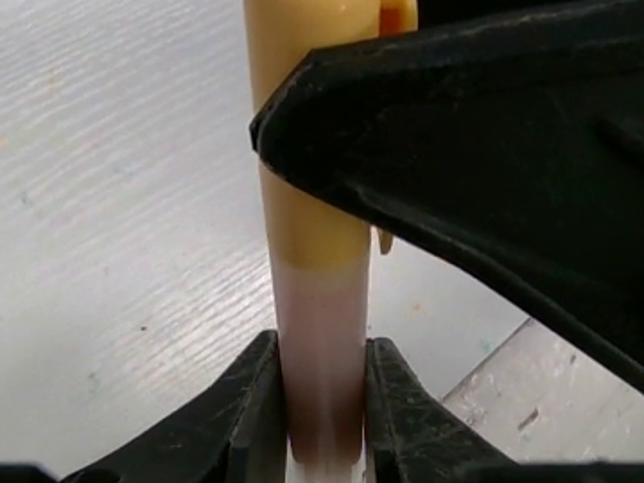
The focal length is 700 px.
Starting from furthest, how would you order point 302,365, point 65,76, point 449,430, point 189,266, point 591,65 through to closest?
point 189,266 > point 65,76 > point 302,365 > point 449,430 > point 591,65

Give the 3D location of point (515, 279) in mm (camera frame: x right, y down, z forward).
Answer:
(23, 4, 82)

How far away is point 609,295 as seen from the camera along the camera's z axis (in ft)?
0.278

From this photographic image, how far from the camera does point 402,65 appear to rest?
0.217 ft

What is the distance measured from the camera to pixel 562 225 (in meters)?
0.079

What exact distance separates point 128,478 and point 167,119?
0.723 ft

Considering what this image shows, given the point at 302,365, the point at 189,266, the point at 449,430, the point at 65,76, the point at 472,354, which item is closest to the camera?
the point at 449,430

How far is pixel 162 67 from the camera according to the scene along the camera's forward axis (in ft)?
0.908

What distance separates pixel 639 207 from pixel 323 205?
0.039m

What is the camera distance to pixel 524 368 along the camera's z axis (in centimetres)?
39.6

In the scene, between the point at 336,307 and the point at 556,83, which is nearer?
the point at 556,83

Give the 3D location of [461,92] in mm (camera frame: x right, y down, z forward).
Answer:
(13, -14, 67)

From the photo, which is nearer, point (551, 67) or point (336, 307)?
point (551, 67)

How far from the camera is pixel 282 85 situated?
0.073 m

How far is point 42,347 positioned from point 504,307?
24.1 centimetres

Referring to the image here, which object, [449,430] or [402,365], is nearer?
[449,430]

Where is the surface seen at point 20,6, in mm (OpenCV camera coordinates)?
(-104, -81, 249)

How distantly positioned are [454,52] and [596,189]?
23 millimetres

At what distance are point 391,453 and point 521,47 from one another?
0.048 metres

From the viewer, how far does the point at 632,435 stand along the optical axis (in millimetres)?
459

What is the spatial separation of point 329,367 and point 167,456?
0.122 feet

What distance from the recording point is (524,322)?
398mm

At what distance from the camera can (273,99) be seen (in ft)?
0.243
